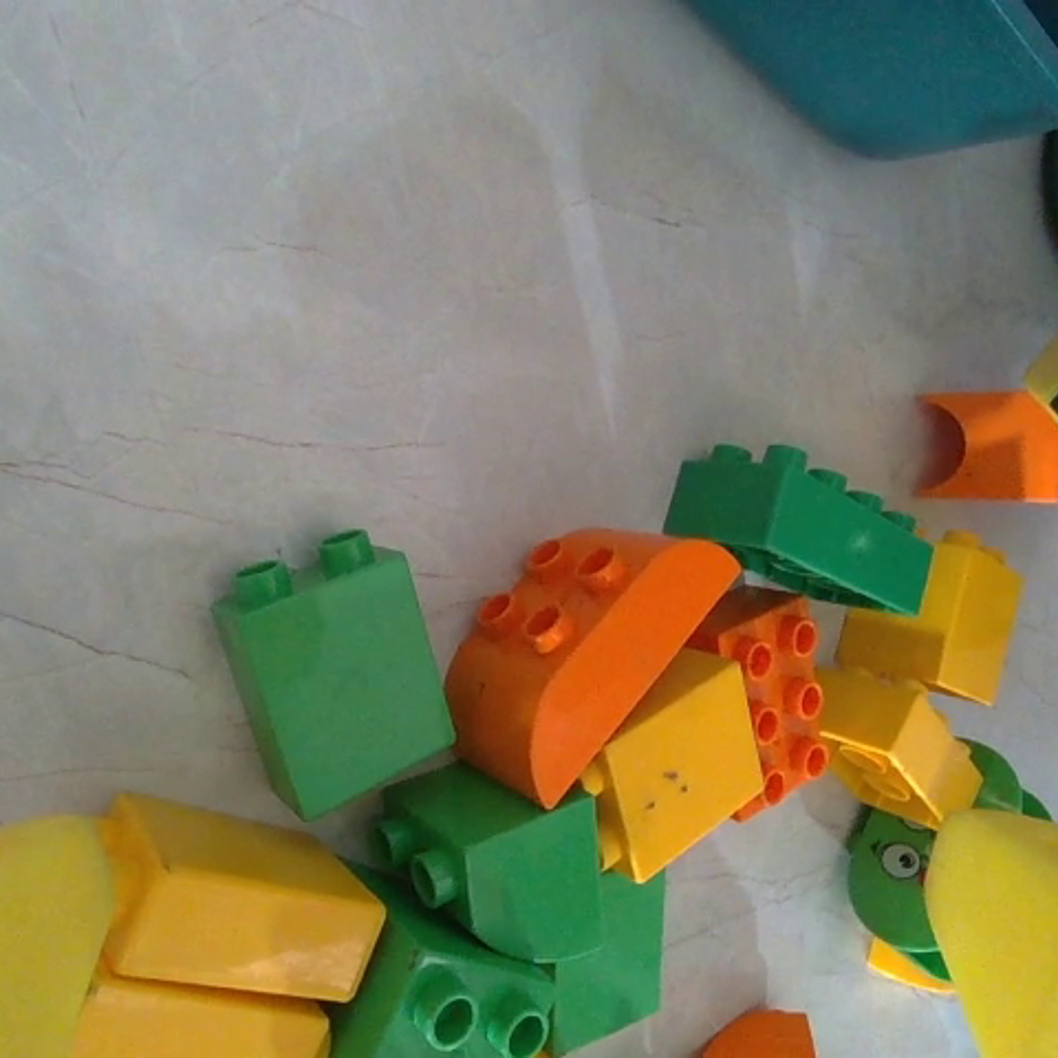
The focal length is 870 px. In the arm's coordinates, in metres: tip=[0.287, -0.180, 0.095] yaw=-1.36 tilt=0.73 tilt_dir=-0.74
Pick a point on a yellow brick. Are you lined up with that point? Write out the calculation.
Yellow brick: pixel (239, 900)
Where the gripper would land, going straight down: (292, 729)
Offset right in the picture ≈ -0.014 m
Offset up in the picture ≈ -0.019 m
Picture right, in the arm's axes = (cos(yaw), sin(yaw)) = (cos(-1.36), sin(-1.36)) = (0.209, -0.978)
Picture up, in the arm's axes = (-sin(yaw), cos(yaw)) = (0.978, 0.209)
Move = offset right × picture right + offset up × picture up = -0.014 × (0.209, -0.978) + (-0.019) × (0.978, 0.209) = (-0.022, 0.010) m
Goal = tip + move = (0.287, -0.180) + (-0.022, 0.010) = (0.265, -0.170) m
Length of the move = √((-0.022)² + 0.010²) = 0.024 m
Lined up (within 0.02 m)? 0.024 ≥ 0.02, so no
